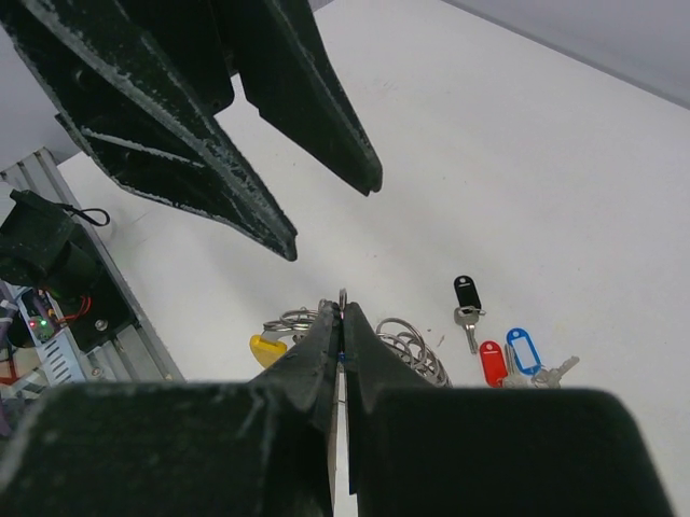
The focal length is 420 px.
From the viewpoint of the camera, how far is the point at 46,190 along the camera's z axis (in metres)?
0.640

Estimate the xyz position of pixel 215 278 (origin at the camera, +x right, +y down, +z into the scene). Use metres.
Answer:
(-0.162, 0.021, 0.517)

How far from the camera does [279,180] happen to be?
1.915 feet

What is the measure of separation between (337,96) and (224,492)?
122 millimetres

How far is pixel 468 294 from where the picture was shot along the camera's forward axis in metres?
0.458

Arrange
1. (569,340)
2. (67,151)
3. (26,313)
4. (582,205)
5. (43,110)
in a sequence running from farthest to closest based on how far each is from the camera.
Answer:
(67,151)
(43,110)
(26,313)
(582,205)
(569,340)

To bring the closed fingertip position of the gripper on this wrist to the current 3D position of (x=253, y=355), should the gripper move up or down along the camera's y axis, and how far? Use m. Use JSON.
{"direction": "down", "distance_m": 0.086}

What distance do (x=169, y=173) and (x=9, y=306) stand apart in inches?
21.49

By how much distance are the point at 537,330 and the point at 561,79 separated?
0.401 meters

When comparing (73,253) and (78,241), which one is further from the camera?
(78,241)

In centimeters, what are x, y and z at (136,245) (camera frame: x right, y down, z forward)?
(-28.3, -2.2, 56.2)

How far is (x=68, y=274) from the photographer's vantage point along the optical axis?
485 millimetres

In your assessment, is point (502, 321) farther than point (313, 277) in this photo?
No

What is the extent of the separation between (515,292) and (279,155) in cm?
37.1

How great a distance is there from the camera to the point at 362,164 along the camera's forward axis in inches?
5.37

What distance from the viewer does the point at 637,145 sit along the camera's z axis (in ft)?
1.742

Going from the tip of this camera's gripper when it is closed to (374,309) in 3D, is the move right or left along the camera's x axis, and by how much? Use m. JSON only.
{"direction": "right", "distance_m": 0.033}

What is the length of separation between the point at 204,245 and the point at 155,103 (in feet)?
1.515

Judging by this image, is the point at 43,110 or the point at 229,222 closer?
the point at 229,222

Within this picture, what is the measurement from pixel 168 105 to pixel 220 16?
59 mm

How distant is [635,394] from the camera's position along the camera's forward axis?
388 millimetres

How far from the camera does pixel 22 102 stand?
63.5 cm

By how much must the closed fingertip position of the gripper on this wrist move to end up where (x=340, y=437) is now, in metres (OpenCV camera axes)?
(0.000, 0.012, -0.080)

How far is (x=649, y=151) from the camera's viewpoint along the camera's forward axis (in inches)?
20.65

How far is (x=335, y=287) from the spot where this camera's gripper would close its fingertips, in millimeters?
339

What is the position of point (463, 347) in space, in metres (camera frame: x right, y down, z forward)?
(0.120, 0.089, 0.433)

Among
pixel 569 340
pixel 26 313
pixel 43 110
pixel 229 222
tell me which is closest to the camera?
pixel 229 222
